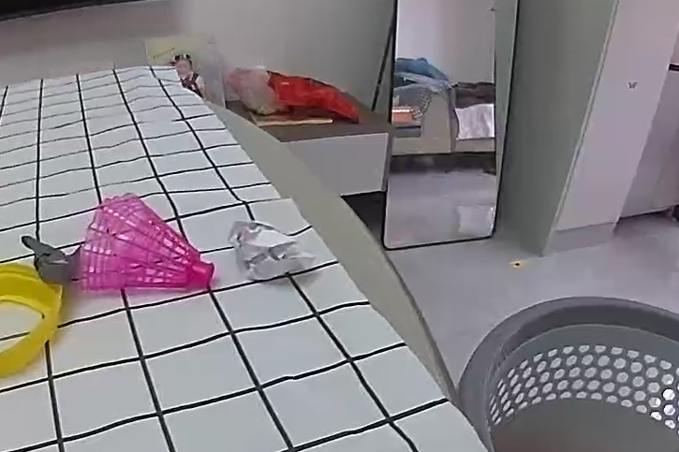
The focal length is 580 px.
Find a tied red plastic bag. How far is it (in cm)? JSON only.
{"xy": [298, 94], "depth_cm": 143.1}
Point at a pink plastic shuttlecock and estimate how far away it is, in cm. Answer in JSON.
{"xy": [131, 245], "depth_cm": 28.3}
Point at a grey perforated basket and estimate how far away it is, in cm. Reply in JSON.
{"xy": [568, 389], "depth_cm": 42.2}
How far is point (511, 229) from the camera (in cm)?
190.1
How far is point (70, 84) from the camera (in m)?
0.587
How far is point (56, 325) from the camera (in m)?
0.267
